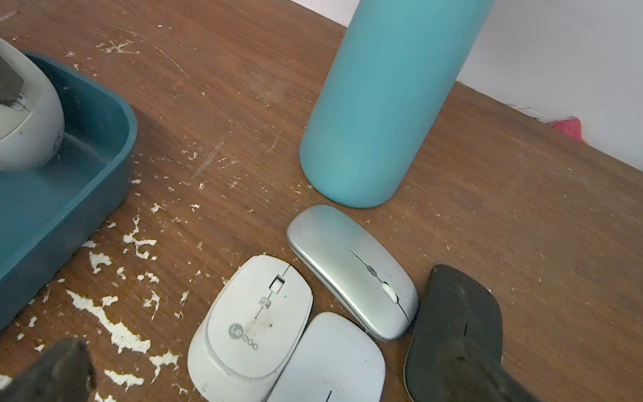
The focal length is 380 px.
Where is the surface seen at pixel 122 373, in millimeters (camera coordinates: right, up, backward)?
(-125, -100, -232)

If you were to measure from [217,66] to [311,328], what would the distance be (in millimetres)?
305

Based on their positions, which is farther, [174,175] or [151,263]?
[174,175]

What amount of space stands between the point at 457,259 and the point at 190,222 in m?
0.240

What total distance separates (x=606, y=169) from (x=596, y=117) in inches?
2.39

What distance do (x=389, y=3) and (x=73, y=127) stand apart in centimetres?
26.6

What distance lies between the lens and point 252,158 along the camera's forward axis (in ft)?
1.193

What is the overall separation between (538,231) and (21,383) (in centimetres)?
44.8

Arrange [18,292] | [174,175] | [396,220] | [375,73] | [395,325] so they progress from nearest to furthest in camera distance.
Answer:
[18,292] → [375,73] → [395,325] → [174,175] → [396,220]

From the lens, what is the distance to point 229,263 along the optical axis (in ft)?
0.975

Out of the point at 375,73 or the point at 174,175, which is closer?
the point at 375,73

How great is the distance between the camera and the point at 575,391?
33.7cm

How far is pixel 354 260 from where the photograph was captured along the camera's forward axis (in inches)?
12.09

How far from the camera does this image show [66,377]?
0.270ft

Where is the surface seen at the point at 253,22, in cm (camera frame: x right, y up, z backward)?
(-9.8, 23.9, -51.0)

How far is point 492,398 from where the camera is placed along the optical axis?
0.088 metres

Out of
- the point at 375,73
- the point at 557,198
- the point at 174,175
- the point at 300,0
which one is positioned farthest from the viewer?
the point at 300,0

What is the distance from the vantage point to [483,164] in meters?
0.468

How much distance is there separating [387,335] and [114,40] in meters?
0.409

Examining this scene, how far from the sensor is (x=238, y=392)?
224 mm

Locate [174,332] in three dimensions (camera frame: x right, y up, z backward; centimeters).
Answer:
(-10.1, -8.2, -25.5)

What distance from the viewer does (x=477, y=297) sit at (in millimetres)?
334

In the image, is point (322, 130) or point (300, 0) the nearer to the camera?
point (322, 130)
